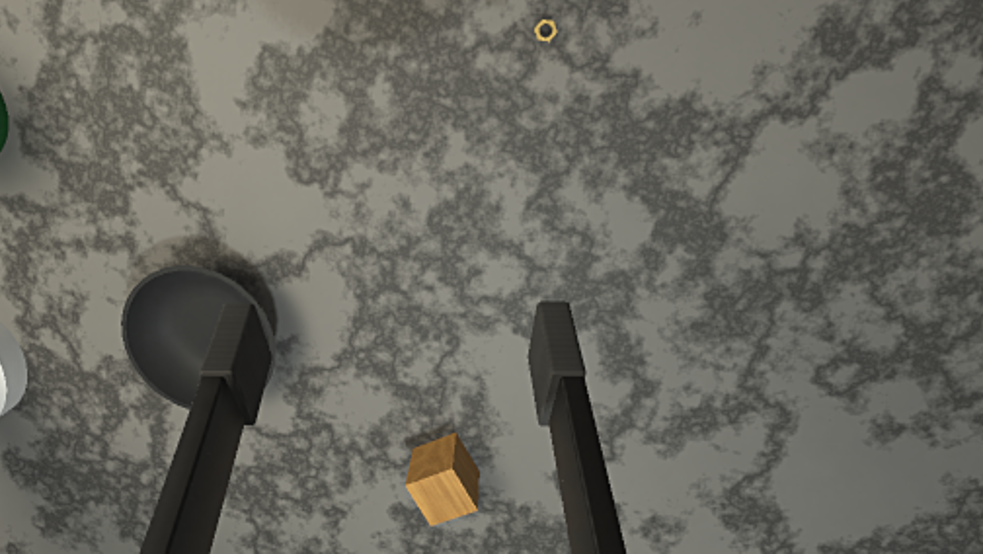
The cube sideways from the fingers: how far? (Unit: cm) 2.0 cm right
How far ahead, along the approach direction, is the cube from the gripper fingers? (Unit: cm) 5.0 cm
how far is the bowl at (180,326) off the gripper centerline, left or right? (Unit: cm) 14.5 cm left
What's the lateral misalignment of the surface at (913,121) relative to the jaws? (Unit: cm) 23.7 cm right
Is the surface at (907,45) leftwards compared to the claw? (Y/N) N
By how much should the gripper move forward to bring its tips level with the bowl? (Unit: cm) 12.3 cm
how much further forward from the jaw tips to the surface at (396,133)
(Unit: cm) 16.3 cm
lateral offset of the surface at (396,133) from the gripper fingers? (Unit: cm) 0.8 cm left
